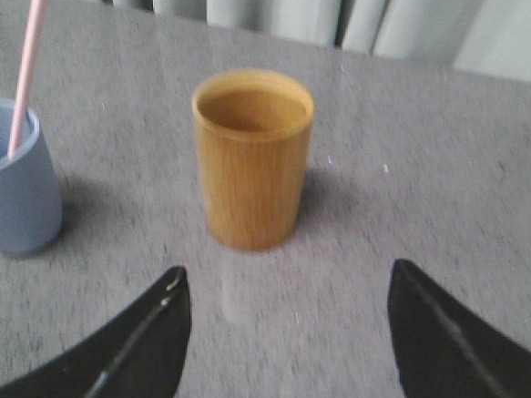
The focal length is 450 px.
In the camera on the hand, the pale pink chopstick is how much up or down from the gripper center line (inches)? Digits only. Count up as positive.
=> +2.6
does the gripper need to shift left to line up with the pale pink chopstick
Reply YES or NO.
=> YES
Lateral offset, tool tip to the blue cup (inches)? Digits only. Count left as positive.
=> +7.3
